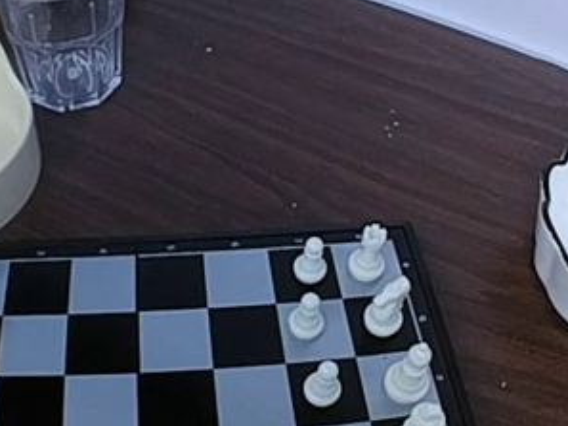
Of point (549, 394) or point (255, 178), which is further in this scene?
point (255, 178)

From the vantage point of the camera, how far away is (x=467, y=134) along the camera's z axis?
1.369 ft

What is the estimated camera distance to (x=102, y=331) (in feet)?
0.922

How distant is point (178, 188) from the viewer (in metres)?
0.363

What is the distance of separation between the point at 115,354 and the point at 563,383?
21.6cm

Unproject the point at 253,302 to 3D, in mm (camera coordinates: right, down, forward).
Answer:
(-14, 42, 299)

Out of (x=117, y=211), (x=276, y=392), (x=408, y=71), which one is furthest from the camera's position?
(x=408, y=71)

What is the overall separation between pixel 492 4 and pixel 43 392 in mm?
444

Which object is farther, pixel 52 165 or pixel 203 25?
pixel 203 25

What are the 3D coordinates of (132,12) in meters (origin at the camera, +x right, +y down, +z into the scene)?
(-0.118, -0.156, 0.481)

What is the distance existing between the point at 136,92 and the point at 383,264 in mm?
205

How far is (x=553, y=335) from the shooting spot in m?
0.318

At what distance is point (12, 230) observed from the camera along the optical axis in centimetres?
33.2

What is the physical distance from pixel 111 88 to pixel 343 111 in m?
0.153

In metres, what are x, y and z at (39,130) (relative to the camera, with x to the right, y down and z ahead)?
(-0.153, -0.050, 0.384)

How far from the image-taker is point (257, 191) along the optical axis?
36.7 cm

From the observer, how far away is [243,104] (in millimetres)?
416

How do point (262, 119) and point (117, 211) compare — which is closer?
point (117, 211)

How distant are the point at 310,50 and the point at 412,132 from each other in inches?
4.12

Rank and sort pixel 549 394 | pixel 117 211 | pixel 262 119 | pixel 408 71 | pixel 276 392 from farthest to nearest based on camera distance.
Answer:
pixel 408 71 → pixel 262 119 → pixel 117 211 → pixel 549 394 → pixel 276 392

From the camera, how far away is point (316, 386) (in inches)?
10.51

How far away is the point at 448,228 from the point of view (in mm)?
361
